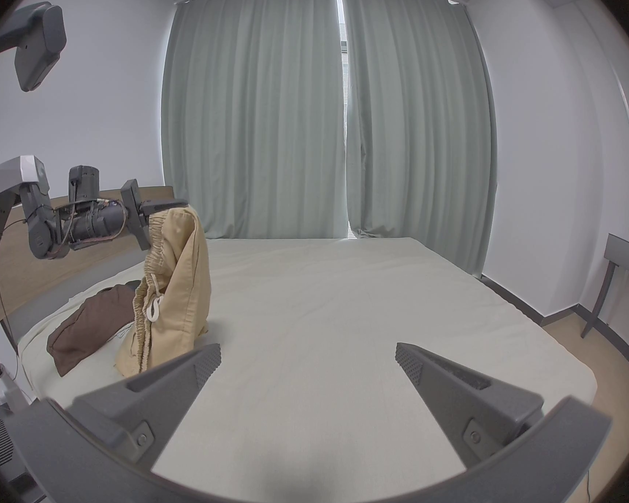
how far away is the spot at pixel (217, 101) from the camera in this shot
Report lengths in m. 1.12
At what distance from the camera does the spot at pixel (164, 176) appear (m)? 1.27
How far from the camera would you say the spot at pixel (298, 251) is (m)? 1.16
Depth estimate for the spot at pixel (460, 309), please. Report lengths in m. 0.54
Need depth of the spot at pixel (325, 242) from the camera. Report lengths in m. 1.35
What distance is the spot at pixel (437, 147) from the camera at (m)? 1.21
i need the depth for the spot at pixel (222, 129)
Report lengths in m. 1.21
Straight-line distance, the spot at pixel (164, 176) to the spot at pixel (325, 242) (m)? 1.46
